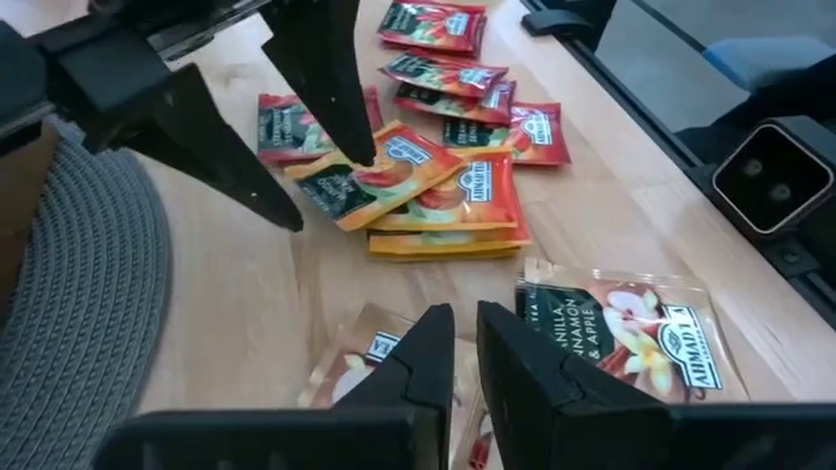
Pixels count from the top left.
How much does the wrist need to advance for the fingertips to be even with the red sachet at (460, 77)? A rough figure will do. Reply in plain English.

For the fingertips to be even with the red sachet at (460, 77), the arm must advance 20 cm.

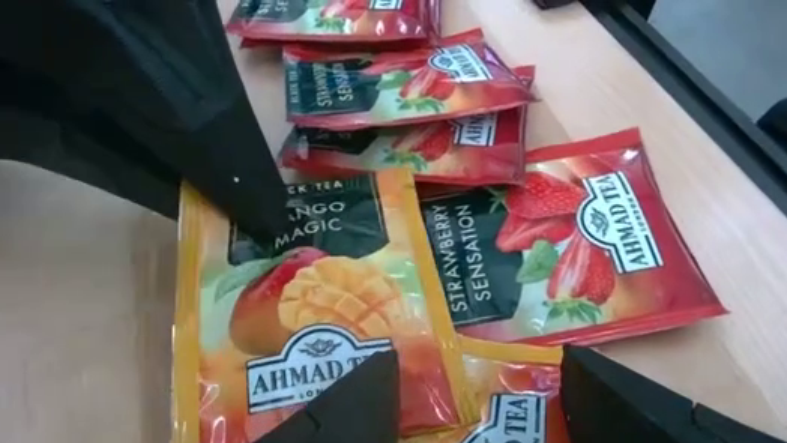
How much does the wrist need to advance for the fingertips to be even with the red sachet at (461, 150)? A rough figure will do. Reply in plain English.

For the fingertips to be even with the red sachet at (461, 150), the arm must advance 5 cm.

